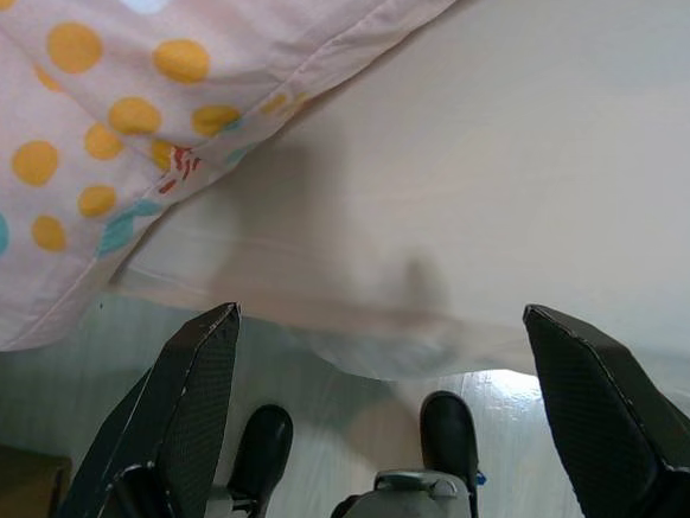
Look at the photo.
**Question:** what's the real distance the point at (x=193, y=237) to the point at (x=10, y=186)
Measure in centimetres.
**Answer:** ~8.4 centimetres

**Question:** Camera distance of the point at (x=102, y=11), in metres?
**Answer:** It's roughly 0.140 metres from the lens.

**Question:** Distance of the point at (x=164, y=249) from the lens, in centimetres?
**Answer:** Approximately 24.6 centimetres.

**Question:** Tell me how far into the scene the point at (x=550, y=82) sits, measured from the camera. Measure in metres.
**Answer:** Approximately 0.214 metres.

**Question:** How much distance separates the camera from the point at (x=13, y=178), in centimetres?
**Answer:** Depth: 16.8 centimetres.

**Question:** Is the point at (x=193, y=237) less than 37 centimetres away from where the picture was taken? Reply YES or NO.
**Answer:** YES

